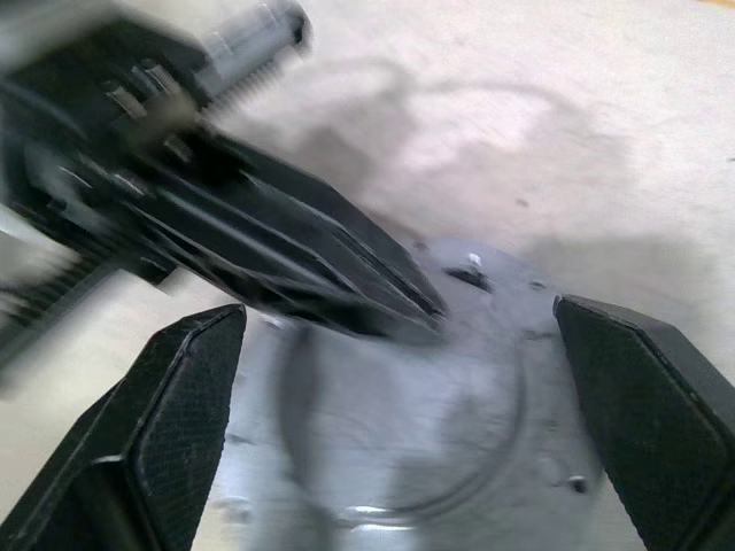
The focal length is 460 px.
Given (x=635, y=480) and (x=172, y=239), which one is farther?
(x=172, y=239)

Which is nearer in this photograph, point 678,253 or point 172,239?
point 172,239

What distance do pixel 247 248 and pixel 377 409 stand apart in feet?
0.144

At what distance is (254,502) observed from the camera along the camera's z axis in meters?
0.099

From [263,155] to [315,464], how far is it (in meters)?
0.069

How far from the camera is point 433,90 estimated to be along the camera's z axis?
22.5 centimetres

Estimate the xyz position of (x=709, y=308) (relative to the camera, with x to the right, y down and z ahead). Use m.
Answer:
(0.104, 0.010, 0.135)

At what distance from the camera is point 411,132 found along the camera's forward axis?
0.210 metres

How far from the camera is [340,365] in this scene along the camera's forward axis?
0.105 meters

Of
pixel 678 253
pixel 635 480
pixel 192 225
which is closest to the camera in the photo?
pixel 635 480

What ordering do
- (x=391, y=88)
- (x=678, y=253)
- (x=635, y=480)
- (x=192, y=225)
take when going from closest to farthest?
(x=635, y=480) < (x=192, y=225) < (x=678, y=253) < (x=391, y=88)

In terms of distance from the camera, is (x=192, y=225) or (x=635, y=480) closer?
(x=635, y=480)

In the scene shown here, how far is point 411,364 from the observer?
0.100 meters

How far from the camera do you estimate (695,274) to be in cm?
14.2

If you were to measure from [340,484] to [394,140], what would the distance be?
157 millimetres

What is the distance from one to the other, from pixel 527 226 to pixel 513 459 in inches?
4.16

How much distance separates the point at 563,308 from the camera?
0.096 m

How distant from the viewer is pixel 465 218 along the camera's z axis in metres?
0.178

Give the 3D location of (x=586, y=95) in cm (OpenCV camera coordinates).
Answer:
(10.1, -8.1, 20.2)

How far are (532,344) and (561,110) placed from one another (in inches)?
5.69

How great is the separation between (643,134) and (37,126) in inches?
7.99

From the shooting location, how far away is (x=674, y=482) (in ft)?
0.206

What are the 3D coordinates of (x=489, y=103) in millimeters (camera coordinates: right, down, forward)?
(60, -81, 212)
